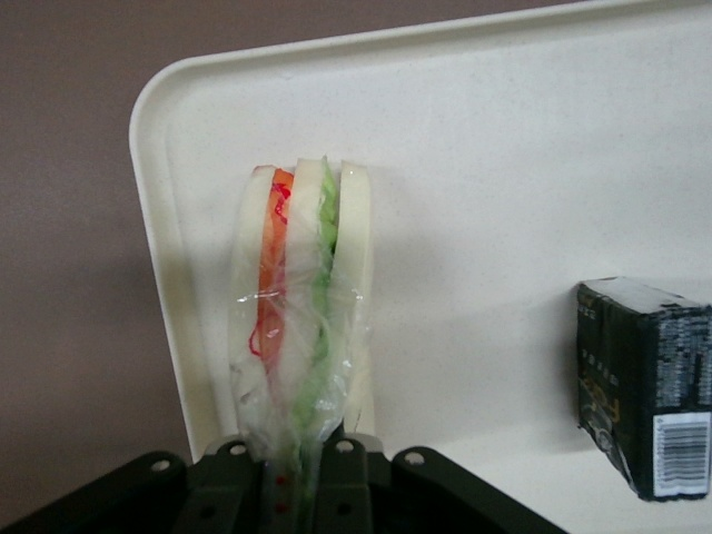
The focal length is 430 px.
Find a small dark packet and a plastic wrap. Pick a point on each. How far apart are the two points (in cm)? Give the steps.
Small dark packet: pixel (643, 338), depth ≈ 14.6 cm
Plastic wrap: pixel (300, 289), depth ≈ 14.2 cm
Gap across the image ≈ 11.7 cm
Depth gap = 14.6 - 14.2 = 0.4 cm
Total distance = √(gap across the image² + depth gap²) = √(11.7² + 0.4²) = 11.7 cm
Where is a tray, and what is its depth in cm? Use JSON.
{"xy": [532, 144], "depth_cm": 18.9}
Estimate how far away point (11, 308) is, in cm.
21.3
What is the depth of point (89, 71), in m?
0.193
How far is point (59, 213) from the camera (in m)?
0.204
